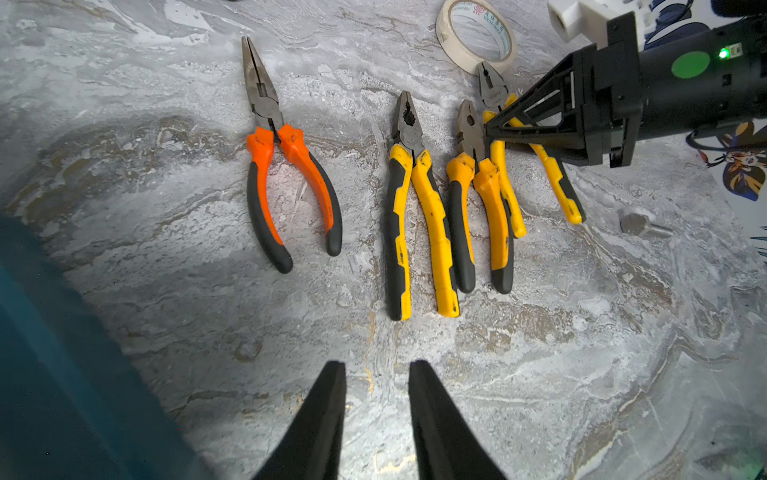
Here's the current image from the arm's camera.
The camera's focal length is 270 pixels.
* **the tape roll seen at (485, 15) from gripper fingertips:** 39.4 cm.
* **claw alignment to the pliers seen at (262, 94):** Left by 8.1 cm, then up by 8.0 cm.
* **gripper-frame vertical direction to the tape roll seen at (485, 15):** Up.
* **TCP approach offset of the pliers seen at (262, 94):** 14.5 cm.
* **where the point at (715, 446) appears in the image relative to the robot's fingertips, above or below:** Below.
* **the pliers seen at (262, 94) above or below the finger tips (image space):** Above.
